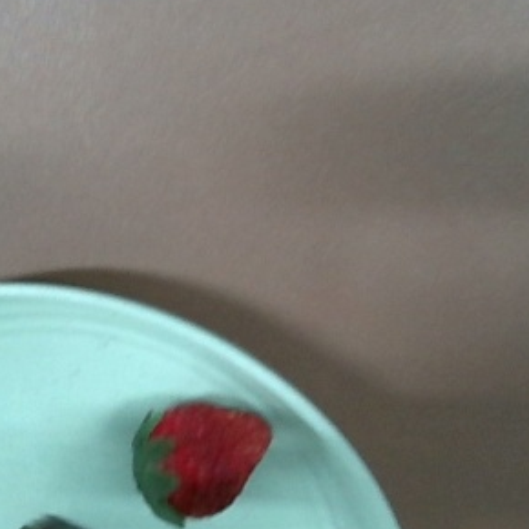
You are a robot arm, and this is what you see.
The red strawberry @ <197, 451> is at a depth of 7.0 inches.
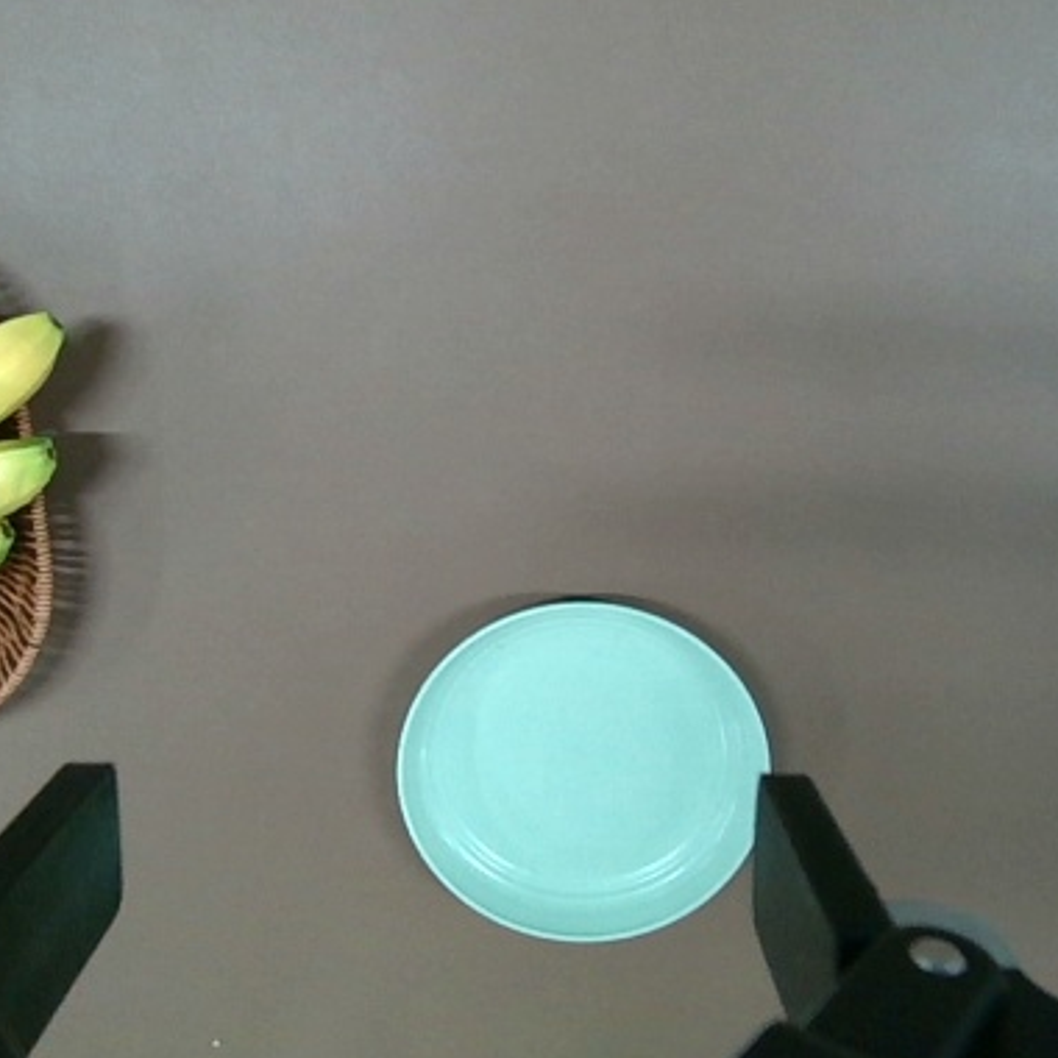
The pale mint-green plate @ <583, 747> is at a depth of 23.4 inches.
